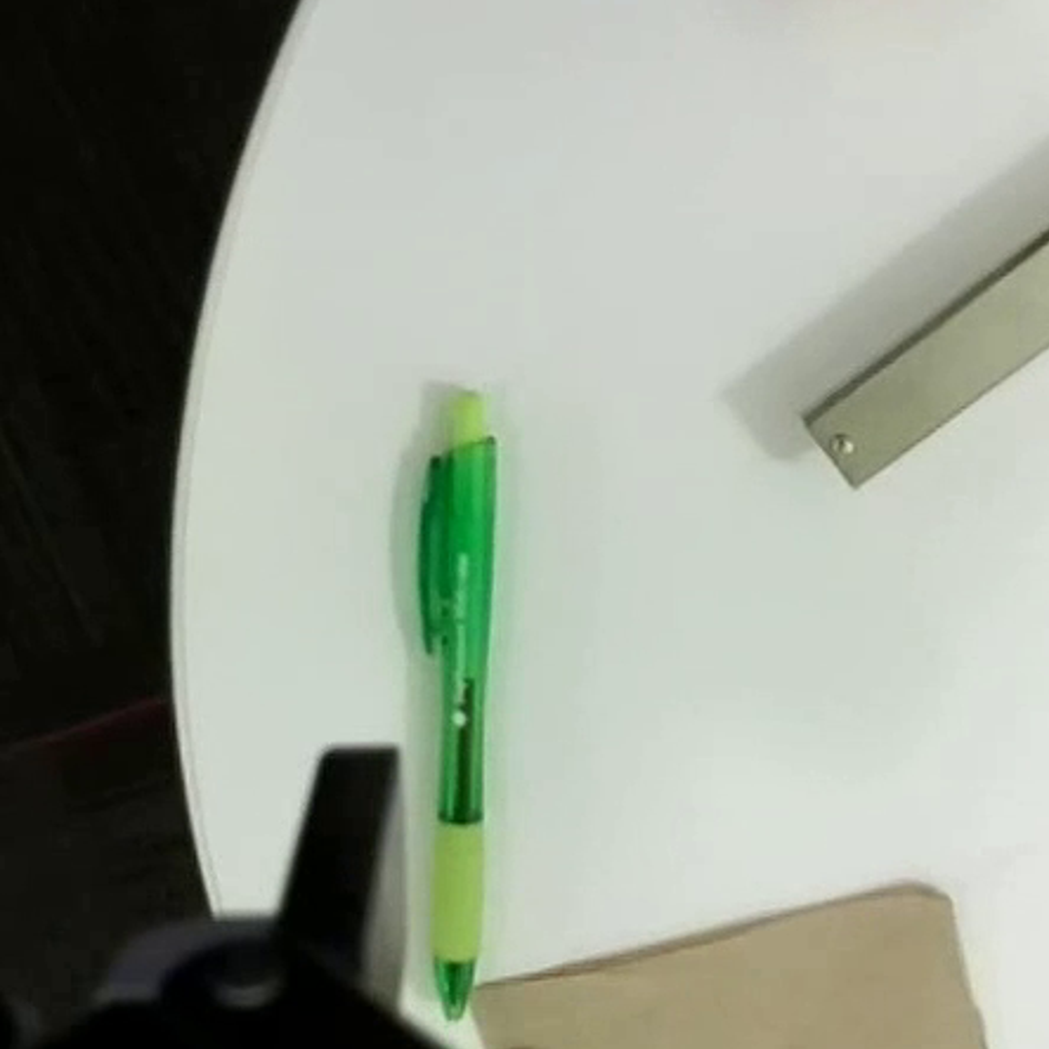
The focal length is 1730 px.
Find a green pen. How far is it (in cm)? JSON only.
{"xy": [457, 506], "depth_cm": 33.8}
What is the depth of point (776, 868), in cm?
36.9
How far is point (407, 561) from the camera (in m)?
0.349
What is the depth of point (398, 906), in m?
0.147
